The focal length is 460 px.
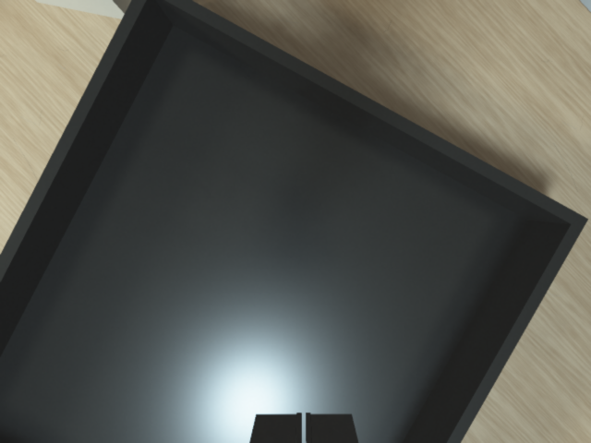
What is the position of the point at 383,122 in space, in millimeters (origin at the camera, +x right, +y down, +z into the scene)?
(41, -46, 217)

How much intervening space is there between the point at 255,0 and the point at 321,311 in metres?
0.175

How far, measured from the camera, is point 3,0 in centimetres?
25.4

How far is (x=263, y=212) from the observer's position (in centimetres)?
25.7

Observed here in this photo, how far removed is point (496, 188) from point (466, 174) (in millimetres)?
15

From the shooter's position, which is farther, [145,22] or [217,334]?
[217,334]

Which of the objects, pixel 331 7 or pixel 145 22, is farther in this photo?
pixel 331 7

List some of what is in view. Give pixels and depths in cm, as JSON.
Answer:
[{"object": "tray", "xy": [259, 254], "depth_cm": 25.8}]

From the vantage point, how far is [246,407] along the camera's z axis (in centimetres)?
26.2

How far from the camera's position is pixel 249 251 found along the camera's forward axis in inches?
10.14

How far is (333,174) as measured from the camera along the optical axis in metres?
0.256

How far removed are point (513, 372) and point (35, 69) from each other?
0.317 m

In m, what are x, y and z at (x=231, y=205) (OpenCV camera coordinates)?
(-0.035, -0.009, 0.256)

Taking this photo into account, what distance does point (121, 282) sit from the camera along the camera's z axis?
25.8 cm

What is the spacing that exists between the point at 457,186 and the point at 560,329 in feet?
0.330

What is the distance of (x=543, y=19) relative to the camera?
0.255 m

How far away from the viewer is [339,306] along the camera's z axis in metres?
0.259
